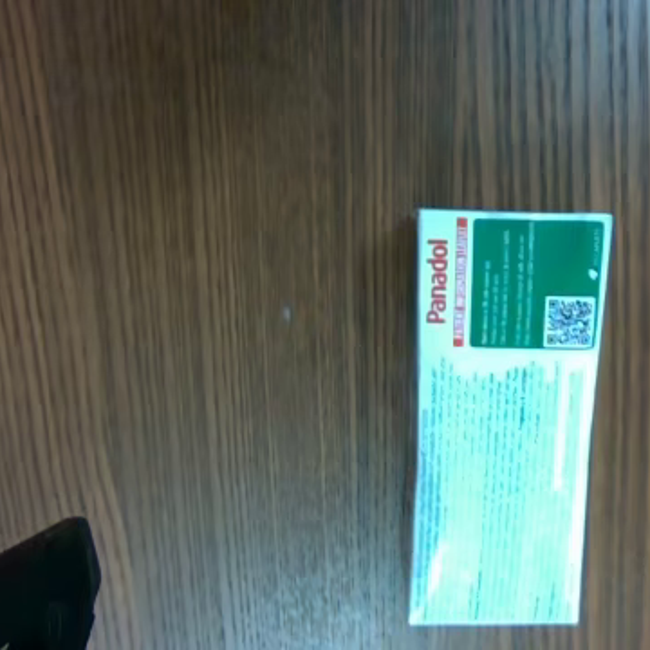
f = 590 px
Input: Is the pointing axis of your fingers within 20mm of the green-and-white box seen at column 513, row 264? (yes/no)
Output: No
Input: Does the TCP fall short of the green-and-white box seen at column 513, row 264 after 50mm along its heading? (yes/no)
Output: Yes
